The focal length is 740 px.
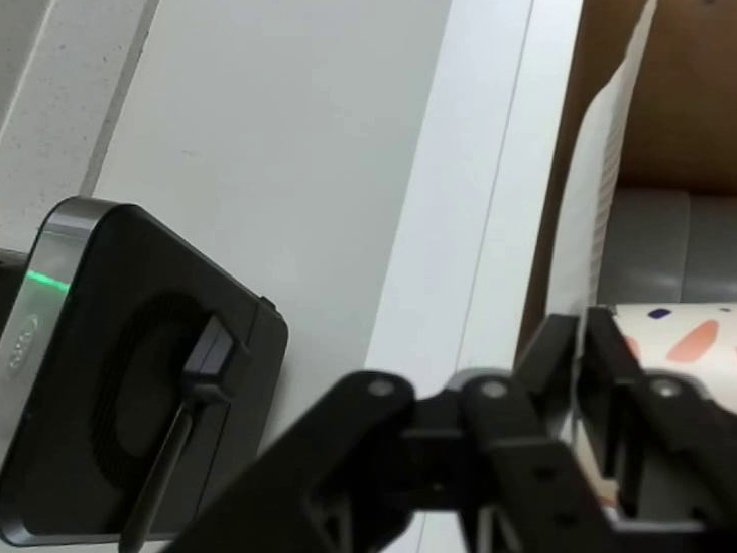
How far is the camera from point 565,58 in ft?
0.876

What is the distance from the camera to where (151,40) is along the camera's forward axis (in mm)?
745

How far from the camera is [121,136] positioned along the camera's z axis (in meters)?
0.724

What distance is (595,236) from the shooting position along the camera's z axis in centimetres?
18.1

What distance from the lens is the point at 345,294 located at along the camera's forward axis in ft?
2.079

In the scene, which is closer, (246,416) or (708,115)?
(708,115)

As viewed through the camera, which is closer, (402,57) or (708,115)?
(708,115)

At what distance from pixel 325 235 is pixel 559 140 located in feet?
1.319

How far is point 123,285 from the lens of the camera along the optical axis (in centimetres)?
38.9

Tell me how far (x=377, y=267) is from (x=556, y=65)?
1.237ft

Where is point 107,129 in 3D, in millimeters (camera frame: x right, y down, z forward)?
(-245, -139, 721)

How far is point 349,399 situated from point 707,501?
0.060 meters

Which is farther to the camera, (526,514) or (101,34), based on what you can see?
(101,34)

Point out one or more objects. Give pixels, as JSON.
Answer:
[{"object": "plate", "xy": [593, 191]}]

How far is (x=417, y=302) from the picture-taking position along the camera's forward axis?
257 mm

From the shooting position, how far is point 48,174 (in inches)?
28.01

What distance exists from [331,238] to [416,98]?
0.493ft

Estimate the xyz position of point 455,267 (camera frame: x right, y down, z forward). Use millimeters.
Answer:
(31, -3, 257)
